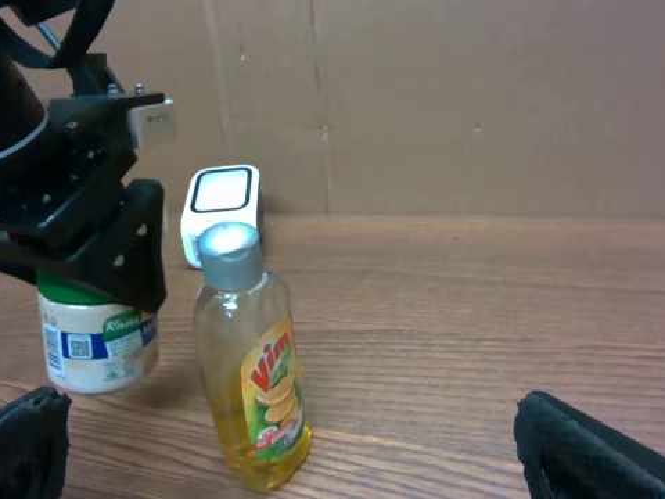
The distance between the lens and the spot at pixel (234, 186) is 21.5 inches.
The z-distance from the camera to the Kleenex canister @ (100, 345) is 9.2 inches.
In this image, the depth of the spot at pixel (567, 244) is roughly 20.3 inches.
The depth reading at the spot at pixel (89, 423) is 12.8 inches.
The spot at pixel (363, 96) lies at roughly 22.2 inches from the camera.
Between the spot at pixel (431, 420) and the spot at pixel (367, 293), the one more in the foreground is the spot at pixel (431, 420).
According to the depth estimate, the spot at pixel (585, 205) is 22.4 inches from the camera.
